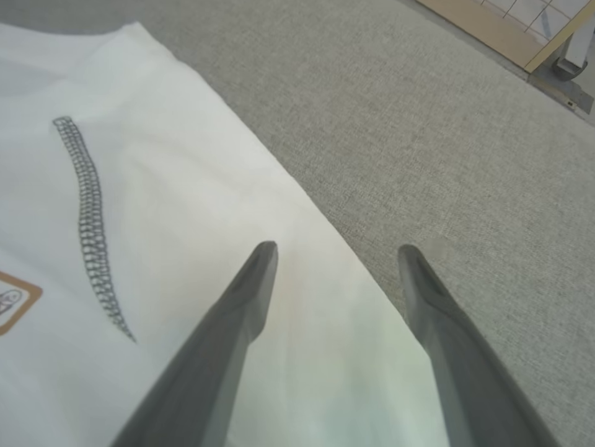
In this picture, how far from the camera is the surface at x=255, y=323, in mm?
Roughly 85 millimetres.
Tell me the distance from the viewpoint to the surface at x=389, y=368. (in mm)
The camera is 119 millimetres from the surface at x=389, y=368.
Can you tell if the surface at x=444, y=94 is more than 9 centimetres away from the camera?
yes
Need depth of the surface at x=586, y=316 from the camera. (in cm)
Depth: 13.4 centimetres.
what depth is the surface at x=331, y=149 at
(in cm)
15.0 centimetres from the camera.
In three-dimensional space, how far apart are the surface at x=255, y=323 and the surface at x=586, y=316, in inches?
approx 6.4 inches
